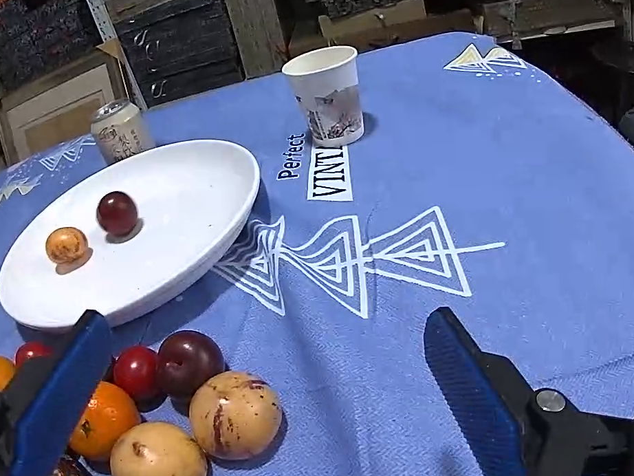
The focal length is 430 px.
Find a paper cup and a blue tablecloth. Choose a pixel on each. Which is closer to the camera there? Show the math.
Paper cup: pixel (326, 97), depth ≈ 37.8 cm
Blue tablecloth: pixel (508, 210), depth ≈ 25.8 cm
Depths: 25.8 < 37.8
Answer: blue tablecloth
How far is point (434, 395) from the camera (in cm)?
17.3
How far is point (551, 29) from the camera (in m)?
1.063
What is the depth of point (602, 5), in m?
0.981
